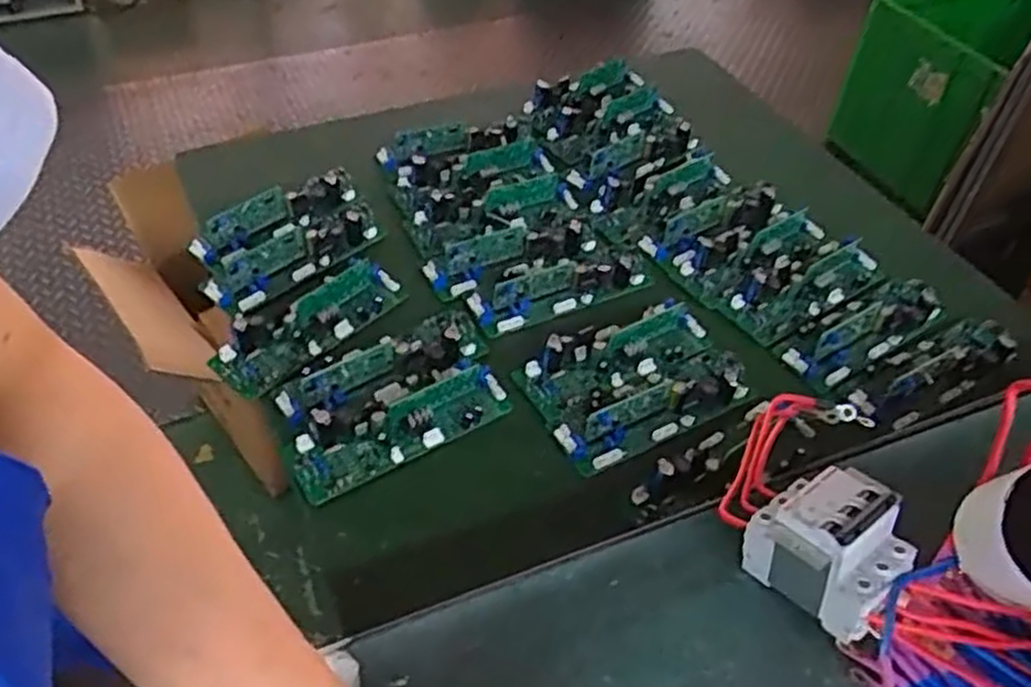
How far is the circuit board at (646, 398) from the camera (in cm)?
68.2
